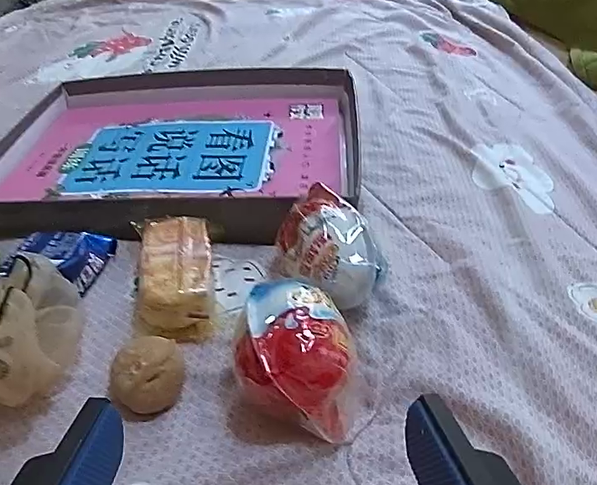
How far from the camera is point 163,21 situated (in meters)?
0.724

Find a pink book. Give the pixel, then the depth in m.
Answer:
(45,162), 0.408 m

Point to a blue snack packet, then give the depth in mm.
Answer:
[70,255], 272 mm

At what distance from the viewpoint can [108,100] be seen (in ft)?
1.608

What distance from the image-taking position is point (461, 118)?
0.445 metres

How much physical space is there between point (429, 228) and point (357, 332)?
0.101m

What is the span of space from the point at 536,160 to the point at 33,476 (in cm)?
41.1

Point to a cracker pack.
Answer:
(174,275)

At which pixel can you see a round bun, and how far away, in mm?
(147,377), 201 mm

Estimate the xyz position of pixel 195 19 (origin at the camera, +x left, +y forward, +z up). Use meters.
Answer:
(0.151, 0.722, 0.341)

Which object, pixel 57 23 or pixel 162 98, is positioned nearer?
pixel 162 98

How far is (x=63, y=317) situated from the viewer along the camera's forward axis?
0.217m

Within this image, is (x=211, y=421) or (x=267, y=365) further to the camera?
(x=211, y=421)

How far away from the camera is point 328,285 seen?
0.246 metres

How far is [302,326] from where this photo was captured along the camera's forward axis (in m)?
0.194

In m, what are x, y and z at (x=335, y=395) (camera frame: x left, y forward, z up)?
(-0.015, 0.194, -0.059)

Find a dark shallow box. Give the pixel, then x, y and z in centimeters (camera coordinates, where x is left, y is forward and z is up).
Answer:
[353,130], at (-4.2, 38.8, 8.6)

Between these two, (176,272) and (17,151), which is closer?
(176,272)

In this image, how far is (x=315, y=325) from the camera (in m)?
0.195

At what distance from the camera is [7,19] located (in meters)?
0.878

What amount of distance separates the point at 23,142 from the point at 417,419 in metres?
0.439

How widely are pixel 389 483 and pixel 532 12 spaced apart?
0.758 meters
